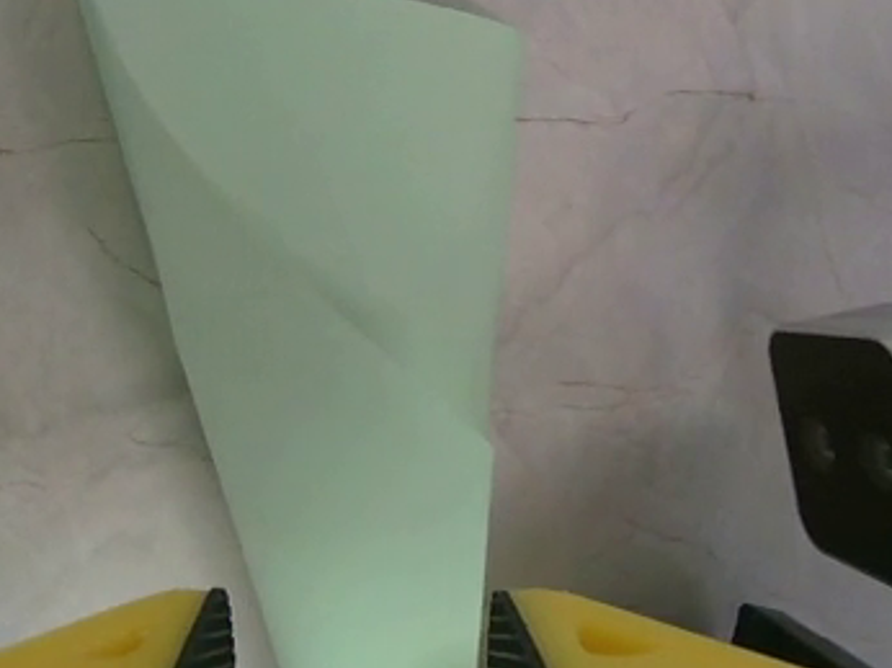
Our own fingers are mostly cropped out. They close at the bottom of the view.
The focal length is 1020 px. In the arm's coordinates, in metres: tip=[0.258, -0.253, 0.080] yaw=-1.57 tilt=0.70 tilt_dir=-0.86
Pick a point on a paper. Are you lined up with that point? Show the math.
Paper: at (344, 385)
Where the gripper would land if it went straight down: (122, 497)
Gap right in the image ≈ 0.030 m
Gap up in the image ≈ 0.015 m
Image right, in the arm's axes = (cos(yaw), sin(yaw)) = (cos(-1.57), sin(-1.57)) = (0.001, -1.000)
Image up, in the arm's axes = (-sin(yaw), cos(yaw)) = (1.000, 0.001)
Move = gap right * image right + gap up * image up = 0.030 * (0.001, -1.000) + 0.015 * (1.000, 0.001) = (0.015, -0.030) m
Target = tip + move = (0.258, -0.253) + (0.015, -0.030) = (0.273, -0.283) m
Length of the move = sqrt(0.015^2 + (-0.030)^2) = 0.034 m
Lined up (within 0.02 m)? 0.034 >= 0.02, so no
